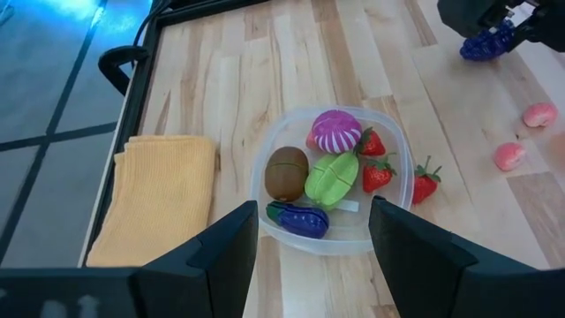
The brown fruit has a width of 4.8 centimetres.
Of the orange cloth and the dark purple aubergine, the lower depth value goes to the dark purple aubergine.
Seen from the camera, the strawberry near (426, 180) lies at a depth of 30.3 centimetres.
